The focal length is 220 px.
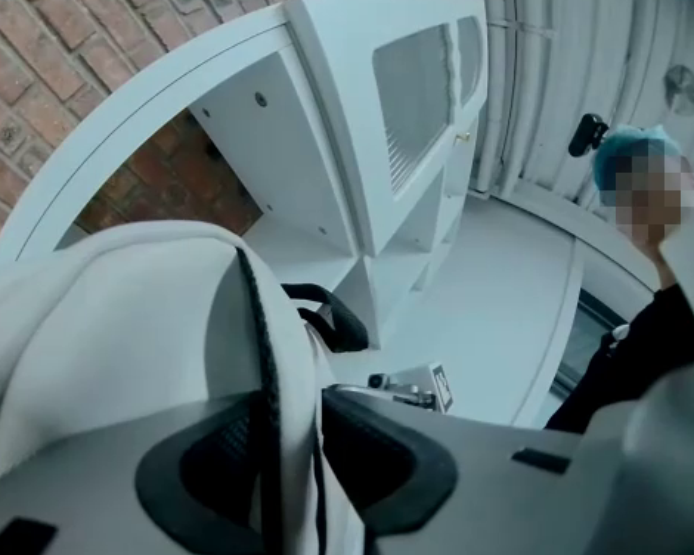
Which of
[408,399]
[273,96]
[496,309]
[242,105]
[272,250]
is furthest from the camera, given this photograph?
[496,309]

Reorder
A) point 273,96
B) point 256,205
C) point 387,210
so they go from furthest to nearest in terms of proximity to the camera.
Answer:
point 256,205
point 387,210
point 273,96

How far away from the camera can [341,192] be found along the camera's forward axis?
229 mm

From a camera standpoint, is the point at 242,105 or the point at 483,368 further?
the point at 483,368

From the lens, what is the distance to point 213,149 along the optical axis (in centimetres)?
33.4

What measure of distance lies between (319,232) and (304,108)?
0.189 metres

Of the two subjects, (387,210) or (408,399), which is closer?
(408,399)

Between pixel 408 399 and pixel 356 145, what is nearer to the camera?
pixel 356 145

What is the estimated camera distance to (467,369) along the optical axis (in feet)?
3.616

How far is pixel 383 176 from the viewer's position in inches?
9.66

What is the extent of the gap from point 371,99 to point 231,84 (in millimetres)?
127

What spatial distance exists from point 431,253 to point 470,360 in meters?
0.729

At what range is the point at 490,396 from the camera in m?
1.012

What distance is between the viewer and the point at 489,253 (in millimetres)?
1393

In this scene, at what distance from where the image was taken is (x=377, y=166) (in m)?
0.227

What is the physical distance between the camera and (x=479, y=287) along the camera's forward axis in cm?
130.2

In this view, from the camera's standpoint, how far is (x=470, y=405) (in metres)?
1.015

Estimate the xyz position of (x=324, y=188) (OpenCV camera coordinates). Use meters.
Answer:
(-0.021, -0.093, 0.223)

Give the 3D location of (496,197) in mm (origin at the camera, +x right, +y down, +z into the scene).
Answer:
(1133, -589, 1541)

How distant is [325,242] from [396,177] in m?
0.136

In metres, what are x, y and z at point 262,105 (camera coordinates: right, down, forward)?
(-0.066, -0.152, 0.158)

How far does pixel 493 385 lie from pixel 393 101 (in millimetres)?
1315

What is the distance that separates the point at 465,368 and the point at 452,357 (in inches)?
3.48
